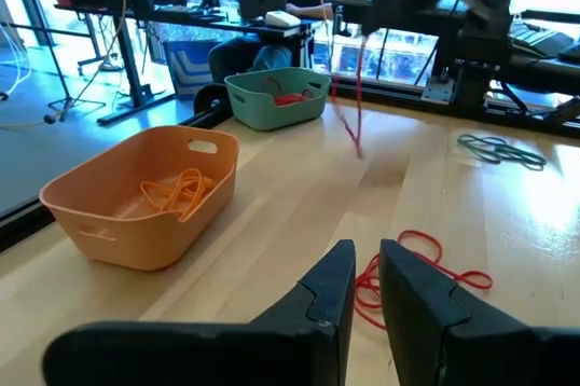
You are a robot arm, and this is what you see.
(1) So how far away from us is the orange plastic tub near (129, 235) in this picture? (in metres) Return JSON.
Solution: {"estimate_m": 0.238}
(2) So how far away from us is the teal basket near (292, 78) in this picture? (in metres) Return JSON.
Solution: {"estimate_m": 0.612}
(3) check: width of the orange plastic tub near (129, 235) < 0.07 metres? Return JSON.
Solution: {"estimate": false}
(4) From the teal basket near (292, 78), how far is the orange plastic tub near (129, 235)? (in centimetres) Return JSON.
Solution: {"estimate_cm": 44.6}
